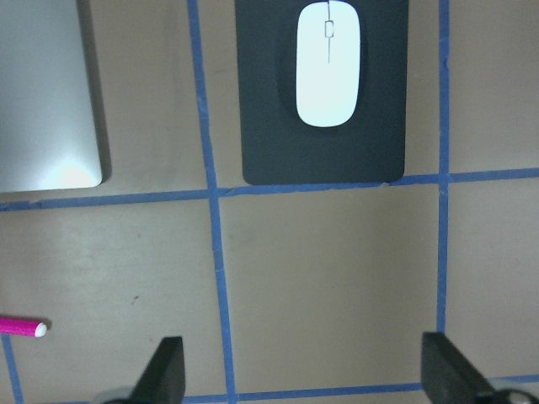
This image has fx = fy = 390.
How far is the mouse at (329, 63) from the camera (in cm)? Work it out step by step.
True size ≈ 5.9 cm
Opposite edges: (296, 63), (360, 63)
Size in the image = 360 - 296 = 64 px
Distance = focal length * true size / size in the image = 390 * 5.9 / 64 = 36.0 cm
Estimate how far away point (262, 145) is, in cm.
39.6
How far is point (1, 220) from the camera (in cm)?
41.0
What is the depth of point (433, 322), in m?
0.433
